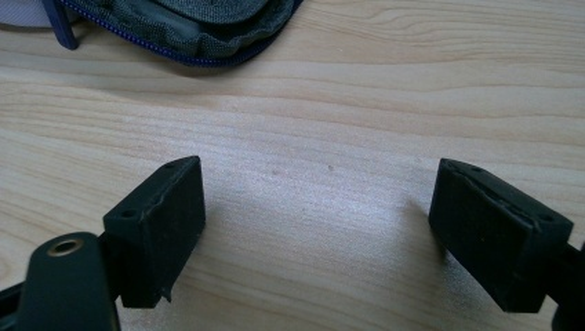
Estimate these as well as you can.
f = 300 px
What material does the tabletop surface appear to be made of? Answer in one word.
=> Wood
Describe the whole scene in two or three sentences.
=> A gripper with dark jaws is held open over a pale, wood-grained surface. At the top left, part of a dark grey-green fabric item with blue edging is visible. The area between the jaws is empty apart from a few tiny specks on the surface.
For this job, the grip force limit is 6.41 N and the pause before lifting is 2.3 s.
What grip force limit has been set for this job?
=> 6.41 N
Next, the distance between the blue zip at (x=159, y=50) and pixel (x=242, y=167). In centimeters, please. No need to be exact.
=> Approx. 6 centimeters.
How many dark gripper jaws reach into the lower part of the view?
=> Two jaws
